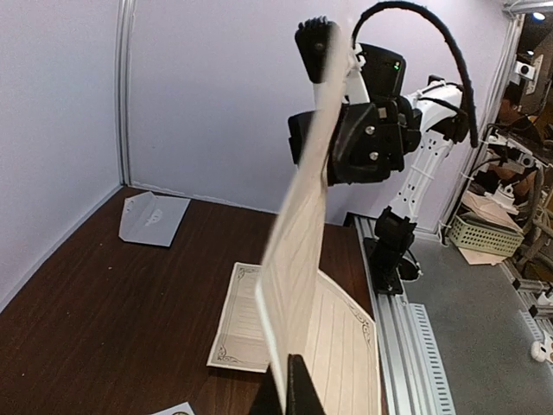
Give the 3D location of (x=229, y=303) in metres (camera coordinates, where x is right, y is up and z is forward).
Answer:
(-0.100, -0.157, 0.509)

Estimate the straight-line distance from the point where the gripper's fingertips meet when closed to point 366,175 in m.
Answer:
0.157

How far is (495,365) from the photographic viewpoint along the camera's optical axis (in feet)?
1.431

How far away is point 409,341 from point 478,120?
23.70 inches

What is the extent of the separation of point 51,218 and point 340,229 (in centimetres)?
73.4

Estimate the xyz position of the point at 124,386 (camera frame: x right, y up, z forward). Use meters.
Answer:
(-0.231, -0.246, 0.330)

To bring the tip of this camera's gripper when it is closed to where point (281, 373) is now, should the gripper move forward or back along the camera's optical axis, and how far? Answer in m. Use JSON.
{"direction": "back", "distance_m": 0.017}

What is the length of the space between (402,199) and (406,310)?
0.235 metres

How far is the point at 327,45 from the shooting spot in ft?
0.650

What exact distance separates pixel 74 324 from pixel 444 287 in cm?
79.7

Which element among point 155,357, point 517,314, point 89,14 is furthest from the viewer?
point 517,314

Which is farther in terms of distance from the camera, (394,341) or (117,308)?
(394,341)

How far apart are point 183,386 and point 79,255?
1.246 feet

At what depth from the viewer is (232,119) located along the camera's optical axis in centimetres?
73.2

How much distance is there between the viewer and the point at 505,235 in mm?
742

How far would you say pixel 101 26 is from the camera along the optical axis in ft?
1.719

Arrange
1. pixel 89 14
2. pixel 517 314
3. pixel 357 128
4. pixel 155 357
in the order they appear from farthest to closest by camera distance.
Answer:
pixel 517 314
pixel 89 14
pixel 155 357
pixel 357 128

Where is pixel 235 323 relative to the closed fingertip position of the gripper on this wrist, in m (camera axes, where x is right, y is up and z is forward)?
(-0.085, -0.130, 0.378)

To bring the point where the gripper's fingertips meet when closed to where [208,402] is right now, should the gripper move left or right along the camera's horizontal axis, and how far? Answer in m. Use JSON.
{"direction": "left", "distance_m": 0.107}

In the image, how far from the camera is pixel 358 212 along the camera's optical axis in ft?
2.790

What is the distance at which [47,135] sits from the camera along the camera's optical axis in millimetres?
463

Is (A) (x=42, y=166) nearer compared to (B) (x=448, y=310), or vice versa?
(A) (x=42, y=166)

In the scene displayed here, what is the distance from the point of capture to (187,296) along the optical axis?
50.4cm

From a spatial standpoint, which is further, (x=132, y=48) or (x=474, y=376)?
(x=132, y=48)

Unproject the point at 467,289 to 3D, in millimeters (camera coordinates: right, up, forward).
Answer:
(475, -187, 636)

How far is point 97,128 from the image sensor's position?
640 mm

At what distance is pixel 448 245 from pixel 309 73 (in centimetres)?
78.9
